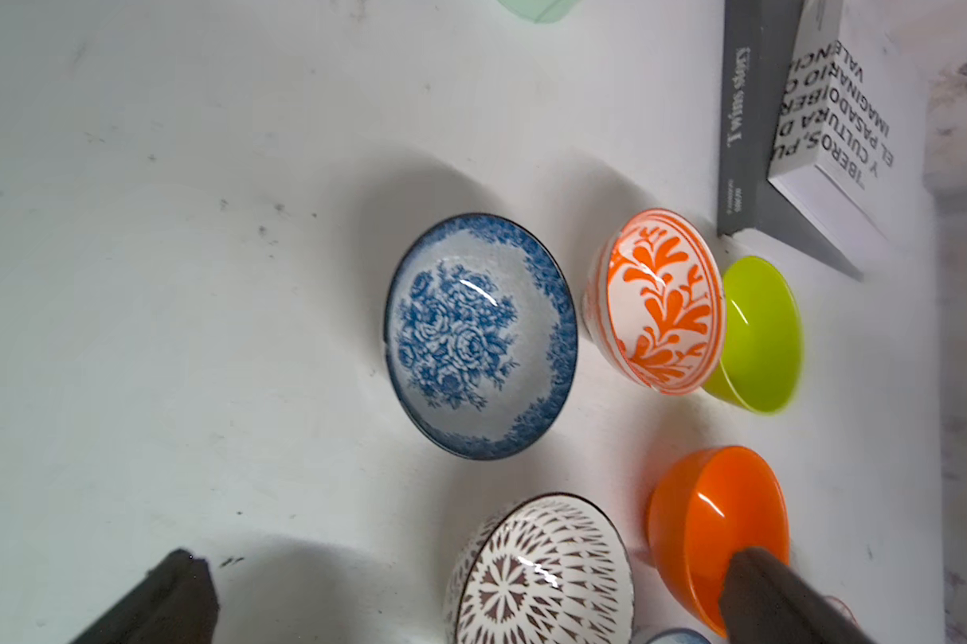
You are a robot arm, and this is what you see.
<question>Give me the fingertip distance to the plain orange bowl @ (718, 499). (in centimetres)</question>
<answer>36.7 centimeters</answer>
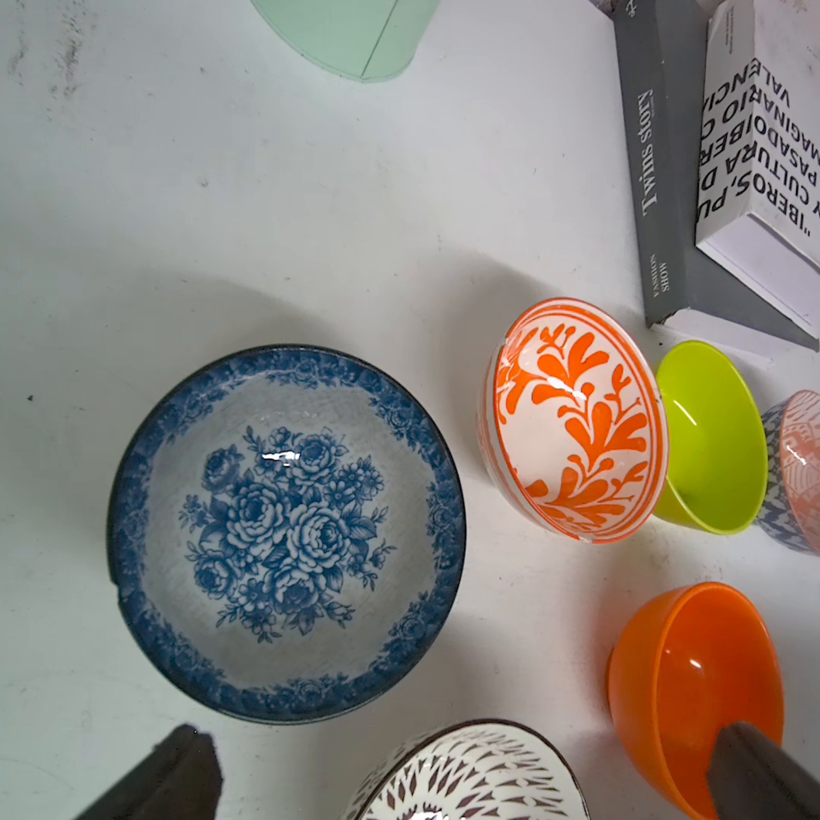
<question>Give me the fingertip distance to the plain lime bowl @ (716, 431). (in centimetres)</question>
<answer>32.0 centimeters</answer>
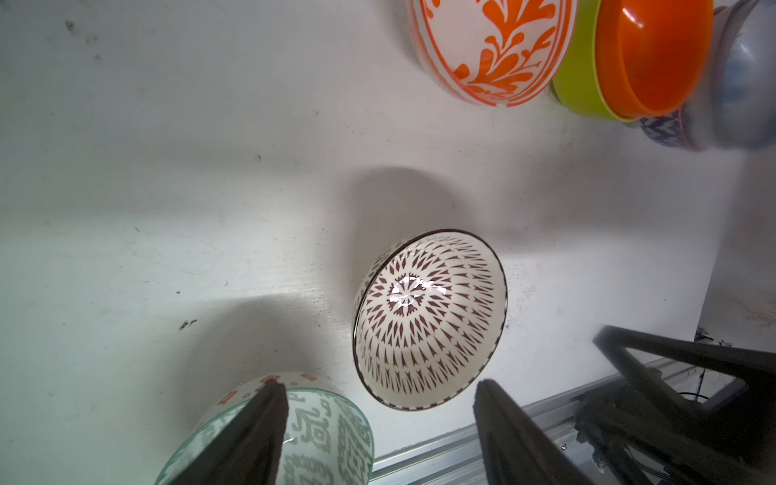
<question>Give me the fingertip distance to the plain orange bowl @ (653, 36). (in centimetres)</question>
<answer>34.3 centimeters</answer>
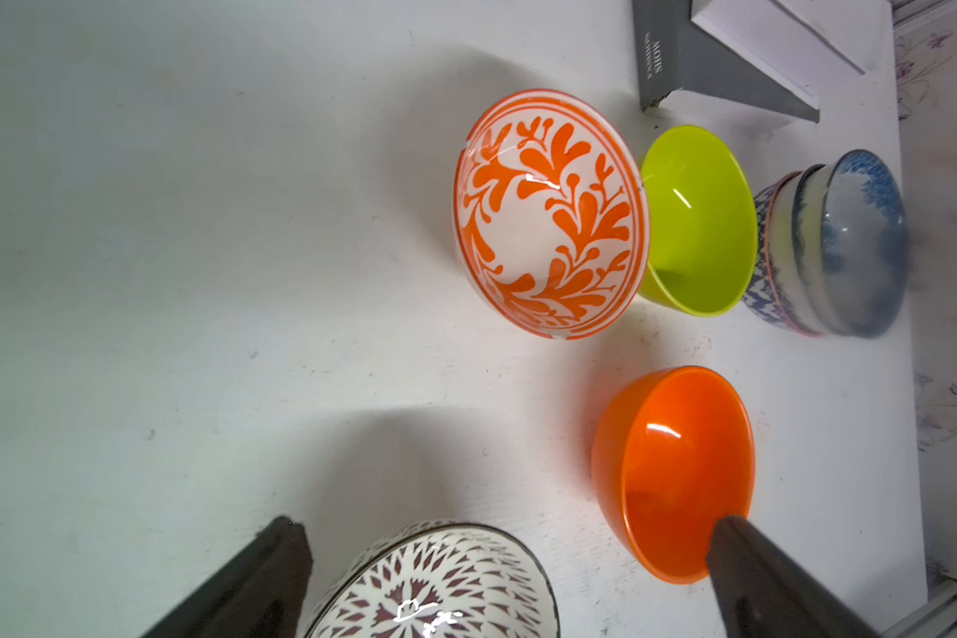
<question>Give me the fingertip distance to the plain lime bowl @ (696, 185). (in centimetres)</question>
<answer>26.9 centimeters</answer>
